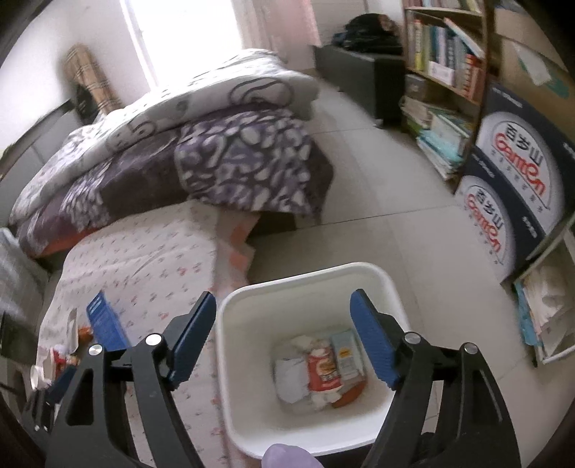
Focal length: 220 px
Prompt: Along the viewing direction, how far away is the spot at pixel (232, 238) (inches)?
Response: Close to 19 inches.

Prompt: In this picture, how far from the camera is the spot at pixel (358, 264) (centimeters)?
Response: Looks like 26 centimeters.

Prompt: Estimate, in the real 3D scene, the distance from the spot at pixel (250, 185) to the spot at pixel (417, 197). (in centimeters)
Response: About 57 centimeters apart.

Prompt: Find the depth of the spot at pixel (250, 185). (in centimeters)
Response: I'd estimate 41 centimeters.

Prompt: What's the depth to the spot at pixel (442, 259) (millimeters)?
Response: Roughly 497 millimeters.

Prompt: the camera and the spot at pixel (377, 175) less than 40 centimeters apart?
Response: No

